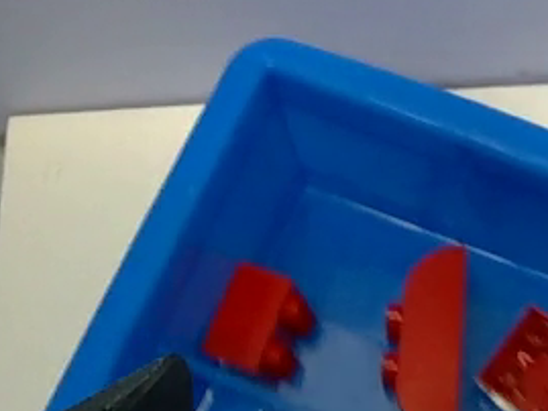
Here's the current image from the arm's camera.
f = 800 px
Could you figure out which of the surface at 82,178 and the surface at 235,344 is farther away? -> the surface at 82,178
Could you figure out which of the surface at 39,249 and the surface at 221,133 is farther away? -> the surface at 39,249
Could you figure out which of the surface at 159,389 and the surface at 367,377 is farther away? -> the surface at 367,377
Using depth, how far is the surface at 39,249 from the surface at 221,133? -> around 122 millimetres
